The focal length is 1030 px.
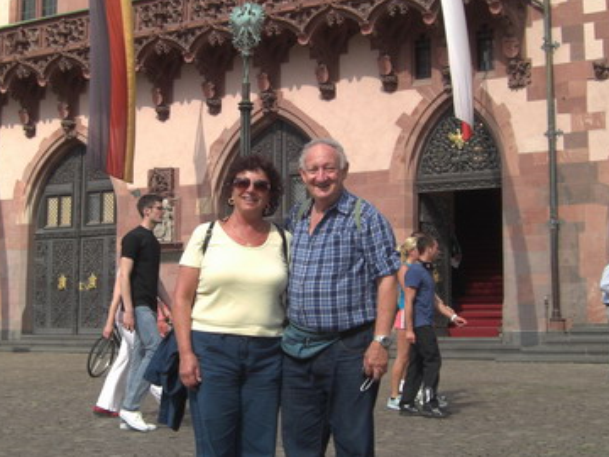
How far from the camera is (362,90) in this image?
21.5 meters

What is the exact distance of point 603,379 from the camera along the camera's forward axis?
14.4m

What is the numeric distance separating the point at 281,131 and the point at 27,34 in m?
7.49

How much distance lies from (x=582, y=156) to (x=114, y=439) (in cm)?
1261

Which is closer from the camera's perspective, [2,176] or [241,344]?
[241,344]

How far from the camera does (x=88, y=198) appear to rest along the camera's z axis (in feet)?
84.7

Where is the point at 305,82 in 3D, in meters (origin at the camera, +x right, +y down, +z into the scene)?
(0.02, -3.16, 22.22)

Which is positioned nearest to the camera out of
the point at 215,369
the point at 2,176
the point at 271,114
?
the point at 215,369

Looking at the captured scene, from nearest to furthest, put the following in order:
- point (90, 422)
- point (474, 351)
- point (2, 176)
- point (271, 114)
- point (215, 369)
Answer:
point (215, 369)
point (90, 422)
point (474, 351)
point (271, 114)
point (2, 176)

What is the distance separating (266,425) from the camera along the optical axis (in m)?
4.84

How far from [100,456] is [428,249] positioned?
4.24 m

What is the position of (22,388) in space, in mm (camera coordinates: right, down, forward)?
(-3704, 2100, 13620)

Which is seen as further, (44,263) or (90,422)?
(44,263)

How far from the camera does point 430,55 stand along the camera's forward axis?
2081cm

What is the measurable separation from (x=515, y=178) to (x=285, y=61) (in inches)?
233

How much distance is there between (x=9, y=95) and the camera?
87.8ft

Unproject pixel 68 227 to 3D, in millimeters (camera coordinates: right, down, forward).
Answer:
(-5971, -19, 26037)

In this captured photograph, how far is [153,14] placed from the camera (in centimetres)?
2341

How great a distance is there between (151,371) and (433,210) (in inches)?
643

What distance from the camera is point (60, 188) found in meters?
26.3

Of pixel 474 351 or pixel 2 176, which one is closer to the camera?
pixel 474 351

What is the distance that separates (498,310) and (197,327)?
681 inches

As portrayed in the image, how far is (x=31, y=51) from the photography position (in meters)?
25.2
